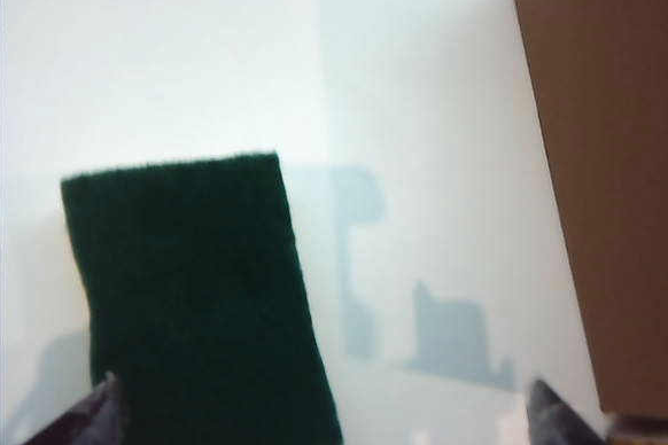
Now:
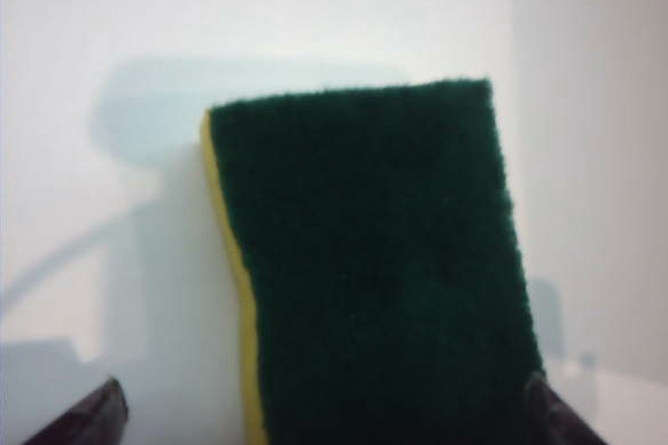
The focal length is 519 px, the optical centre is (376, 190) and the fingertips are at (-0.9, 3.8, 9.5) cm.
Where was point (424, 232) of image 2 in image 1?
[226, 259]
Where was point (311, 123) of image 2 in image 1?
[135, 187]
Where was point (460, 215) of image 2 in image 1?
[256, 246]
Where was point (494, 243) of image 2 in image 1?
[283, 265]
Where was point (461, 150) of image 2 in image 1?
[256, 202]
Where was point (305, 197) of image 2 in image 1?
[131, 238]
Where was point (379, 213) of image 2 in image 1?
[190, 248]
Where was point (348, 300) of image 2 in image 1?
[164, 308]
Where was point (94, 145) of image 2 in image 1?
out of view
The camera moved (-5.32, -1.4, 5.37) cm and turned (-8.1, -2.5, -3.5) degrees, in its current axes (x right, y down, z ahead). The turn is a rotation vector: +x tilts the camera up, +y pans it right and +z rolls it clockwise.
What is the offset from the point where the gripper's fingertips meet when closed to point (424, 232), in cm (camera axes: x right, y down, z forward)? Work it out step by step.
In image 1: (226, 259)
Lens distortion: small
Corrected for the turn = (226, 259) rotated by (8.1, 2.5, 3.5) degrees = (250, 176)
Disparity in x = 250 - 424 = -174 px
Pixels from centre = 250 - 376 = -126 px
Depth = (focal length × move right - pixels from centre × move ahead) / disparity = (519 × (-5.32) - (-126) × 5.37) / (-174) = (-2761.08 - (-676.62)) / (-174) = -2084.46 / (-174) = 12.0 cm
Right of the camera = (x - centre x) × depth / focal length = (424 - 376) × 12.0 / 519 = 1.1 cm
Down from the camera = (y - centre y) × depth / focal length = (232 - 190) × 12.0 / 519 = 1.0 cm
Offset = (right, down, depth) - fingertips = (1.1, 1.0, 12.0) - (-0.9, 3.8, 9.5) = (2.0, -2.8, 2.5) cm
If I closed now, would that point be between the fingertips? no
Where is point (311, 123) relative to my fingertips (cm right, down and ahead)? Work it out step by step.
In image 1: (135, 187)
Lens distortion: small
Corrected for the turn = (135, 187) rotated by (8.1, 2.5, 3.5) degrees = (162, 100)
Disparity in x = 162 - 311 = -149 px
Pixels from centre = 162 - 376 = -214 px
Depth = (focal length × move right - pixels from centre × move ahead) / disparity = (519 × (-5.32) - (-214) × 5.37) / (-149) = (-2761.08 - (-1149.18)) / (-149) = -1611.9 / (-149) = 10.8 cm
Right of the camera = (x - centre x) × depth / focal length = (311 - 376) × 10.8 / 519 = -1.4 cm
Down from the camera = (y - centre y) × depth / focal length = (123 - 190) × 10.8 / 519 = -1.4 cm
Offset = (right, down, depth) - fingertips = (-1.4, -1.4, 10.8) - (-0.9, 3.8, 9.5) = (-0.5, -5.2, 1.3) cm
If I closed now, would that point be between the fingertips? no
